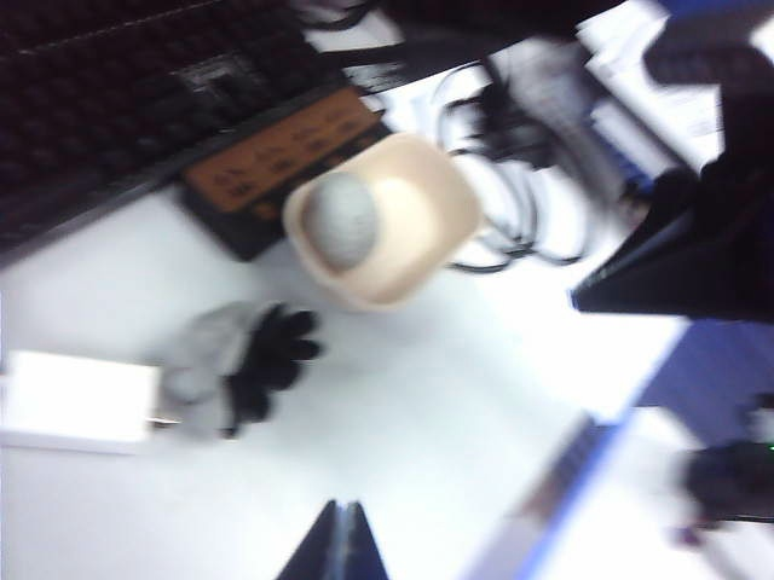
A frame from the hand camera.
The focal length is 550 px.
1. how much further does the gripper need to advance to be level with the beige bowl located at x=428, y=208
~42.5cm
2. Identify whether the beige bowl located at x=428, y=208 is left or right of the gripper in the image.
Right
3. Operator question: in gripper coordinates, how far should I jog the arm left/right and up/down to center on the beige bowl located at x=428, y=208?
3.5cm to the right / 10.2cm down
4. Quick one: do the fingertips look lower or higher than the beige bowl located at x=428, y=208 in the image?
Lower
